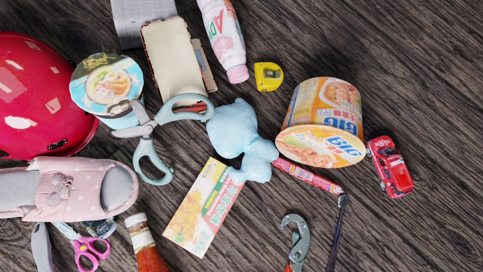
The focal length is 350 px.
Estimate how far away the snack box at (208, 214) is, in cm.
59.6
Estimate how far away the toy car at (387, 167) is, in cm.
64.8
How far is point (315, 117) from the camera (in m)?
0.553
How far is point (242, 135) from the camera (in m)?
0.599
